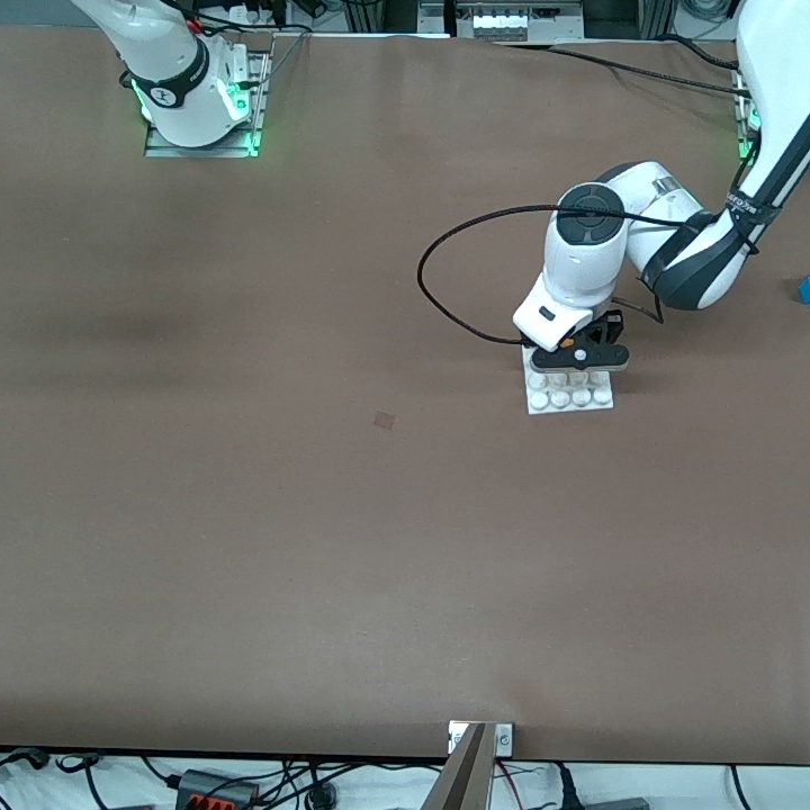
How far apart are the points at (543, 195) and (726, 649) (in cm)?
75.9
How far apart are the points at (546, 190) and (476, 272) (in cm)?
19.0
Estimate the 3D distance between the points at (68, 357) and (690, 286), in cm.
94.8
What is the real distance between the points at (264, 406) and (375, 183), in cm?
42.4
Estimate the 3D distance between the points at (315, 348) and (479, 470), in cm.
32.5
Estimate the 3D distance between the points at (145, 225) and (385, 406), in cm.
52.4
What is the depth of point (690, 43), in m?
1.330
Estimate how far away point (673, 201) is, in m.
0.779
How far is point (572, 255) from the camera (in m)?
0.755
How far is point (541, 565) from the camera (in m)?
1.039
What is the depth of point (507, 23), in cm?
221.0
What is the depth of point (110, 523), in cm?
106.1
